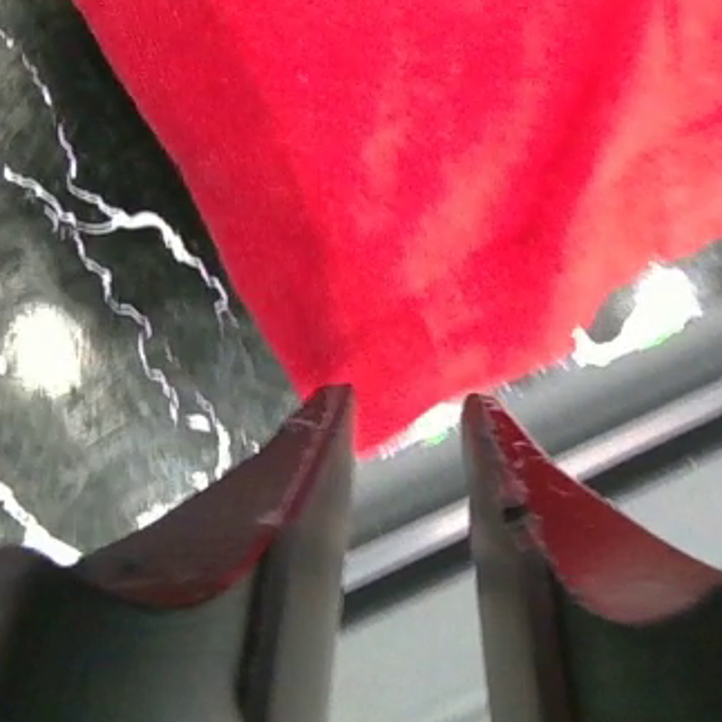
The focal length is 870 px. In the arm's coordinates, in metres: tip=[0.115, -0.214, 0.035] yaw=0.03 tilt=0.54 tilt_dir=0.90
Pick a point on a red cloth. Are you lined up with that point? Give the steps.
Red cloth: pixel (472, 36)
Going straight down, the gripper lands at: (383, 376)
Error right in the image ≈ 0.017 m
Error up in the image ≈ 0.059 m
Image right, in the arm's axes = (cos(yaw), sin(yaw)) = (cos(0.03), sin(0.03)) = (1.000, 0.030)
Image up, in the arm's axes = (-sin(yaw), cos(yaw)) = (-0.030, 1.000)
Move = error right * image right + error up * image up = 0.017 * (1.000, 0.030) + 0.059 * (-0.030, 1.000) = (0.015, 0.060) m
Target = tip + move = (0.115, -0.214) + (0.015, 0.060) = (0.130, -0.154) m
Distance to move = sqrt(0.015^2 + 0.060^2) = 0.062 m
Lined up (within 0.02 m)? 0.062 >= 0.02, so no
